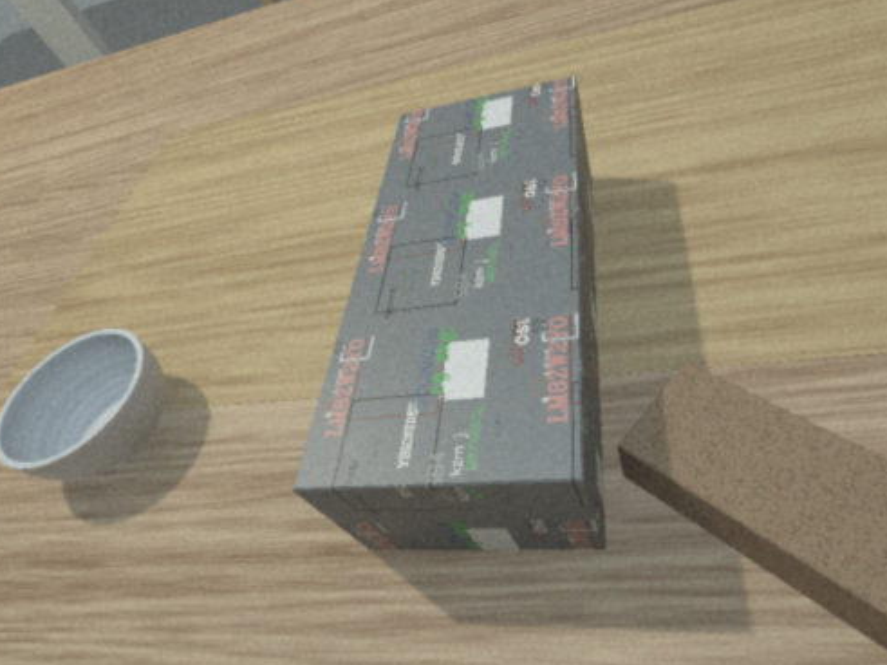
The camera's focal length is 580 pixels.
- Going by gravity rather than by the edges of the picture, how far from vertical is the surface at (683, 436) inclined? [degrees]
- 90°.
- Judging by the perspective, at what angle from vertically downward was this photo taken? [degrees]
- 43°.
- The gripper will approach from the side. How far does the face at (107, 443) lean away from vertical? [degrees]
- 6°.
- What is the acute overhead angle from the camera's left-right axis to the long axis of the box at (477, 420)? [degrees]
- 83°.
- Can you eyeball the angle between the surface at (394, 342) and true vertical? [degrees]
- 90°.
